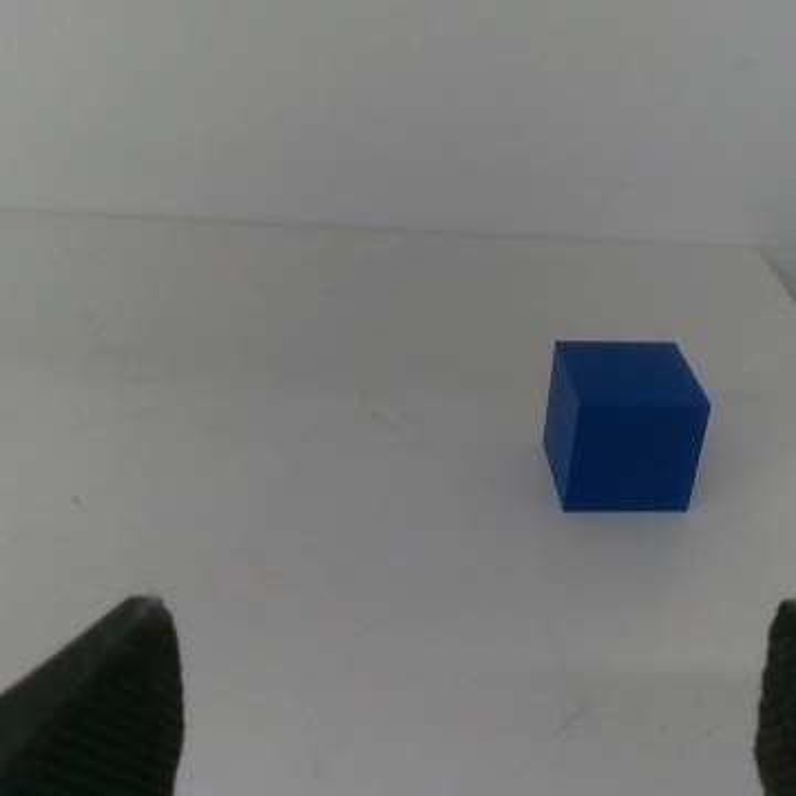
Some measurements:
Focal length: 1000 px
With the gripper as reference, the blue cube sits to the right.
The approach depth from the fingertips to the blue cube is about 252 millimeters.
